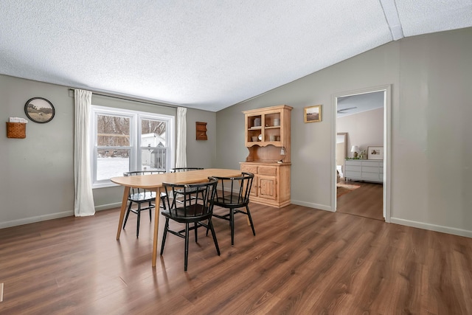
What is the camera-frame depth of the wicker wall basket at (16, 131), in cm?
308.6
